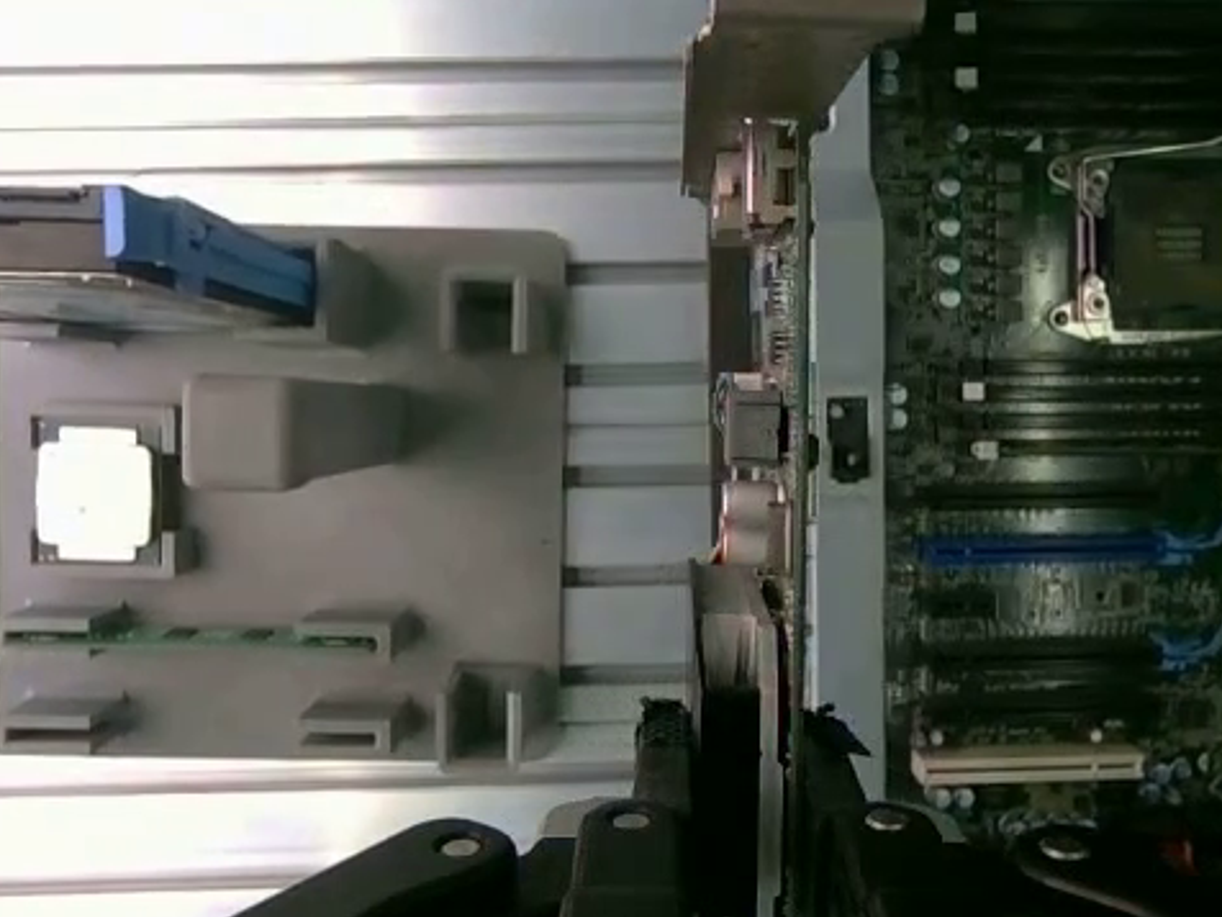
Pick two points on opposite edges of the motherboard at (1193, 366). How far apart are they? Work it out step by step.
Real span ≈ 30.7 cm
Opposite edges: (1193, 6), (1193, 807)
Apparent span = 807 - 6 = 801 px
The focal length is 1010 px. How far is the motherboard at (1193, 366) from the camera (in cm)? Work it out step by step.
Depth = focal length * real span / apparent span = 1010 * 30.7 / 801 = 38.7 cm
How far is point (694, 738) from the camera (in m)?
0.139
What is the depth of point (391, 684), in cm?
39.2
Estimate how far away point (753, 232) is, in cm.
15.4
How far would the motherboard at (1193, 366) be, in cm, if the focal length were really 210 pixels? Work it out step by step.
Depth = focal length * real span / apparent span = 210 * 30.7 / 801 = 8.0 cm
